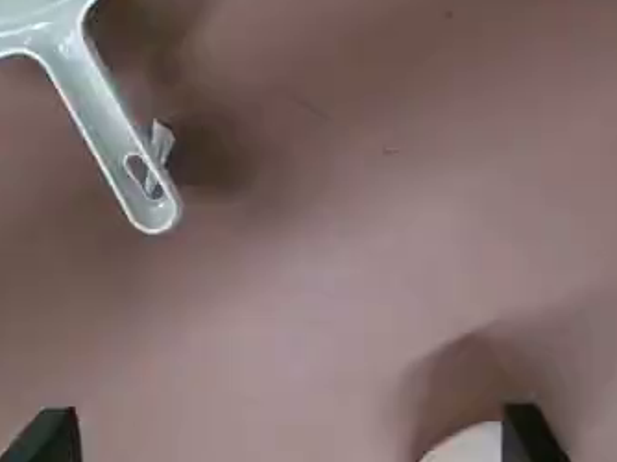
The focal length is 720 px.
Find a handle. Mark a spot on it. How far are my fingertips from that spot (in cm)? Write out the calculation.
Where the fingertips would meet: at (297, 409), depth ~ 15.6 cm
Handle: at (132, 156), depth ~ 42.3 cm
Ahead = object depth - fingertip depth = 42.3 - 15.6 = 26.7 cm
Right of the fingertips ~ -11.3 cm
Down from the fingertips ~ -5.6 cm
Total distance = sqrt(ahead**2 + right**2 + down**2) = sqrt(26.7**2 + (-11.3)**2 + (-5.6)**2) = 29.5 cm
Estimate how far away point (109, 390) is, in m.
0.553
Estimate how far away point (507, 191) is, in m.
0.511
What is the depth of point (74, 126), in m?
0.484
